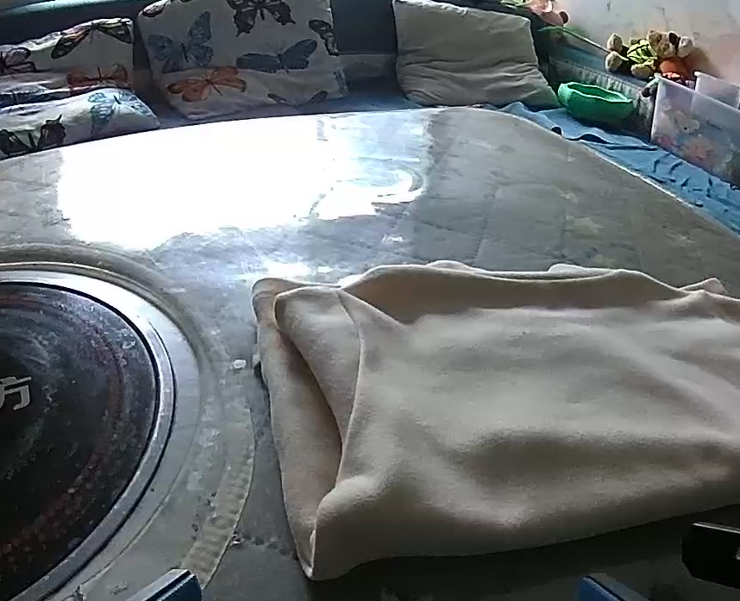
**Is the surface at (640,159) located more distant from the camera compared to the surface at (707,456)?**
yes

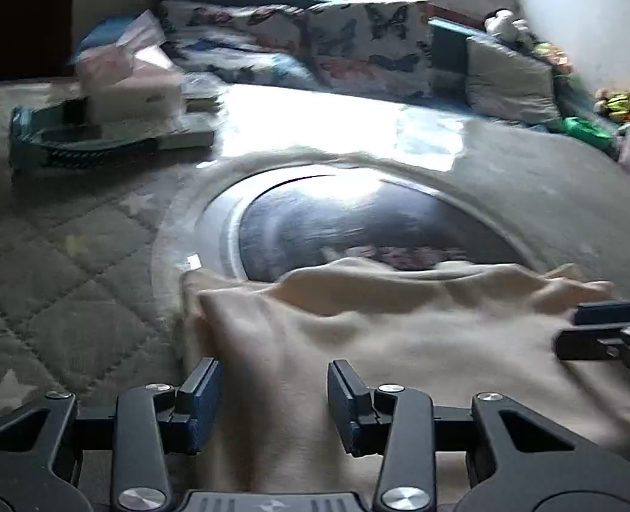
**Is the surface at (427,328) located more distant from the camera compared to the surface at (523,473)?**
yes

